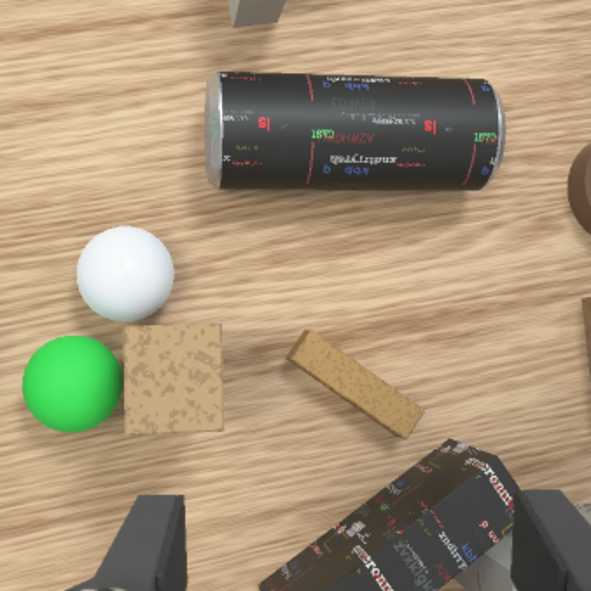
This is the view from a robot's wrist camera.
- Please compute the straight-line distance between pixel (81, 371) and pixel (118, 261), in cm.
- 4.9 centimetres
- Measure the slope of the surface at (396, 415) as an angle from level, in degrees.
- 0°
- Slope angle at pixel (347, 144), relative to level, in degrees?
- 24°
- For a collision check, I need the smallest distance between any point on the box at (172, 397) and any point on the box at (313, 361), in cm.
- 3.9 centimetres
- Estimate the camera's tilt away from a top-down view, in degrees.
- 9°
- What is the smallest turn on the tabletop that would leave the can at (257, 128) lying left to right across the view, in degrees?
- 1°
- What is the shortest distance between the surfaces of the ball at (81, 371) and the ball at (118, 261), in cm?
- 1.1 centimetres
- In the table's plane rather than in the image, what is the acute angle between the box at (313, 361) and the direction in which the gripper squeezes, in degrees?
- 36°
